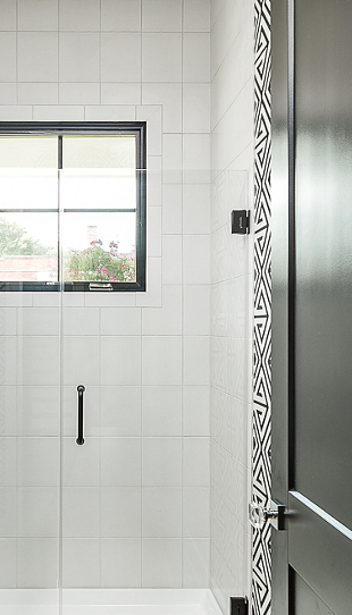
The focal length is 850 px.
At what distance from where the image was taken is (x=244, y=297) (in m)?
2.93

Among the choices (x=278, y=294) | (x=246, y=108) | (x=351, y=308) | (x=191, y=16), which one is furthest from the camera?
(x=191, y=16)

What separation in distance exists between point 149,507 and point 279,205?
167 cm

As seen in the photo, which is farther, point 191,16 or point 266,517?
point 191,16

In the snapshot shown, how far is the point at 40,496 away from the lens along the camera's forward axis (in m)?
3.01

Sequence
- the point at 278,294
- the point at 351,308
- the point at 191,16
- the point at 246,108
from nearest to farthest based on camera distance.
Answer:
the point at 351,308, the point at 278,294, the point at 246,108, the point at 191,16

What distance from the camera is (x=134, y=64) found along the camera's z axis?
3.76 meters

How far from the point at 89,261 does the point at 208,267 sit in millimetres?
578

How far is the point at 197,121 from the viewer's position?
379cm

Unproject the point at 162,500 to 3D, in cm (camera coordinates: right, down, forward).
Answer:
(-5, 71, 315)

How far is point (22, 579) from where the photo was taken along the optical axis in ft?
9.76

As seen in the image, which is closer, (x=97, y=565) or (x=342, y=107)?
(x=342, y=107)

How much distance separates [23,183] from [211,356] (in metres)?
0.94

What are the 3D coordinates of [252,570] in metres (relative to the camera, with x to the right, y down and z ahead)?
(0.25, 0.87, 2.84)

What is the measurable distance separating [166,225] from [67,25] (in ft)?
3.78

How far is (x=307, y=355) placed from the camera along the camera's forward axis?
161 centimetres

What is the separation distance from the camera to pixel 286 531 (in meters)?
1.72

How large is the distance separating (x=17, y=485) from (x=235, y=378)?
2.82 ft

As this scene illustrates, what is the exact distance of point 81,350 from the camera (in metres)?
3.02

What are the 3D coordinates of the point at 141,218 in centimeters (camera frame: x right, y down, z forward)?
(-13, -34, 322)

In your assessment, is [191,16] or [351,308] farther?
[191,16]

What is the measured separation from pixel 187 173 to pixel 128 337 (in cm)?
66

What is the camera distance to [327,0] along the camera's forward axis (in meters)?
1.48
